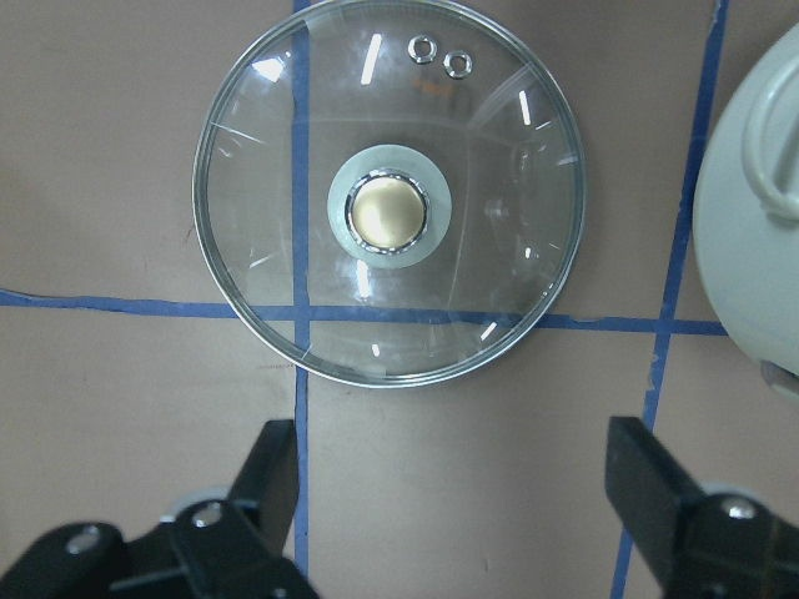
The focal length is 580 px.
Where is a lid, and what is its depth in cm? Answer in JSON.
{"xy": [390, 167], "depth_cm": 30.4}
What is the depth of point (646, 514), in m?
0.12
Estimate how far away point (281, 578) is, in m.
0.08
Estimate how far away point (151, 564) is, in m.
0.10
